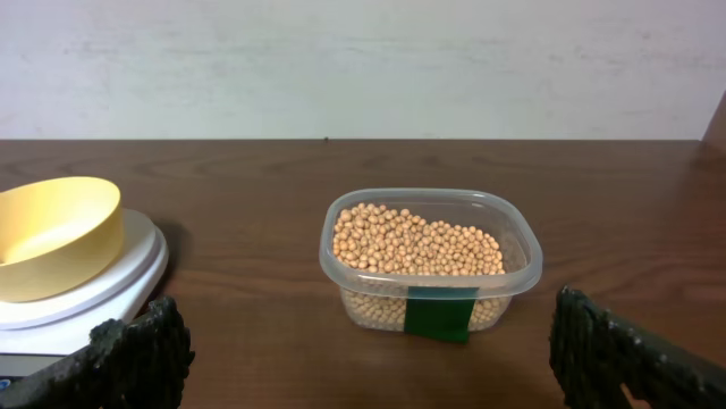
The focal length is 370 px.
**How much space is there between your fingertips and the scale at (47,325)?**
0.29 m

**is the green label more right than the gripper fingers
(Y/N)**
Y

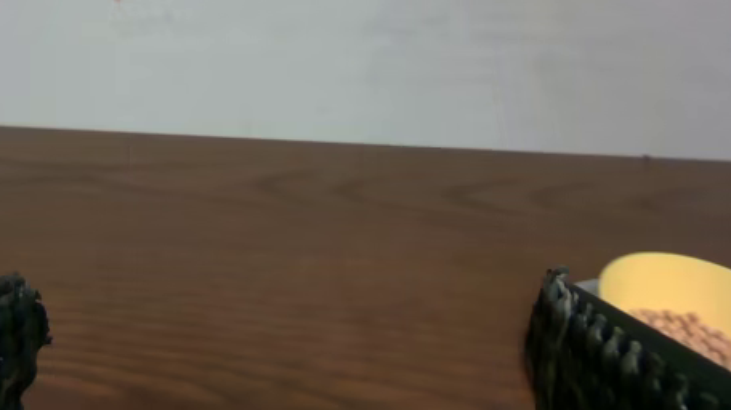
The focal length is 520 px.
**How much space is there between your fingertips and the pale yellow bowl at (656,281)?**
0.33 m

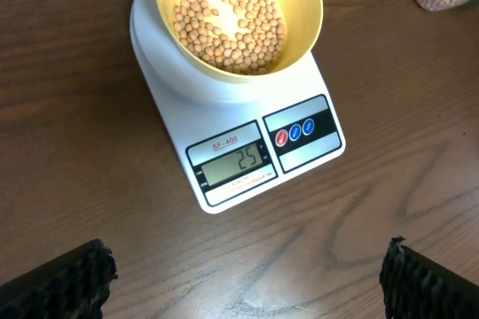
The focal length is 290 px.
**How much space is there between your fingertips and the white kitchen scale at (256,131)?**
0.17 m

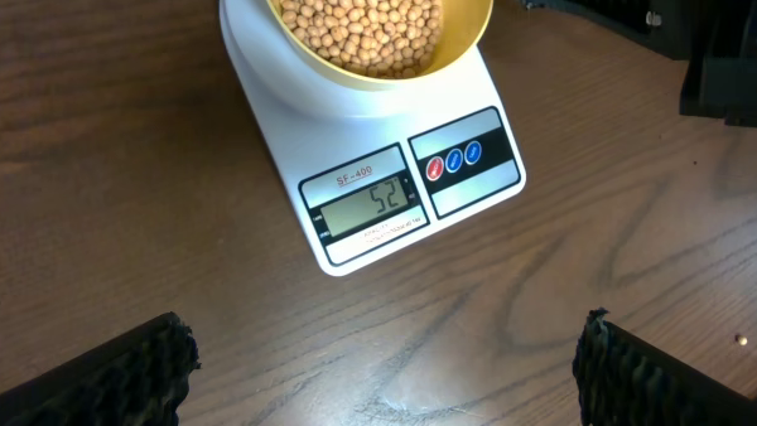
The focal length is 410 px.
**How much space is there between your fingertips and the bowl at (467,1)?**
0.20 m

